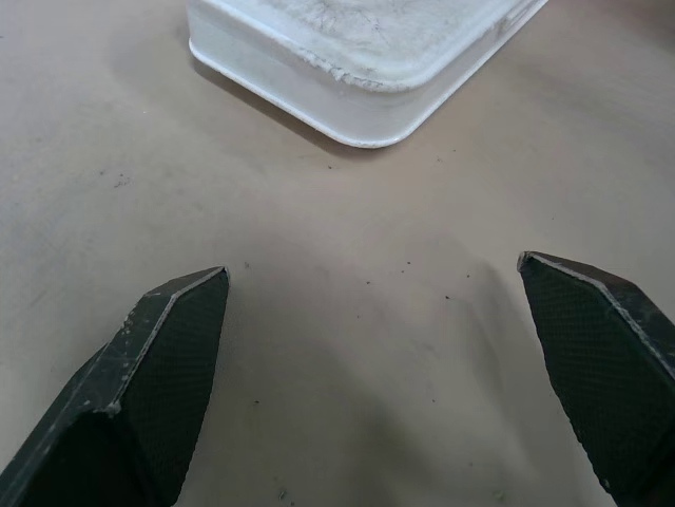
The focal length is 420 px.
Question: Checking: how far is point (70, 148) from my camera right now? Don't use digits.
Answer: one hundred twenty-three millimetres

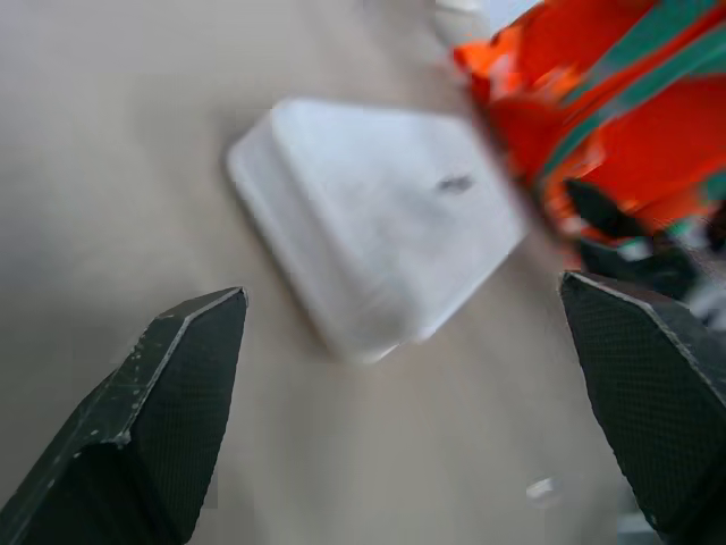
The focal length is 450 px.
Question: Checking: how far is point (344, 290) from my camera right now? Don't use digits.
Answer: one hundred forty millimetres

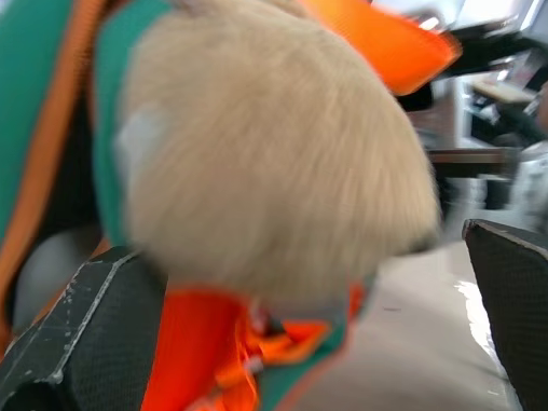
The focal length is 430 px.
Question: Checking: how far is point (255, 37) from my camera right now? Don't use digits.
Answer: eighty-nine millimetres

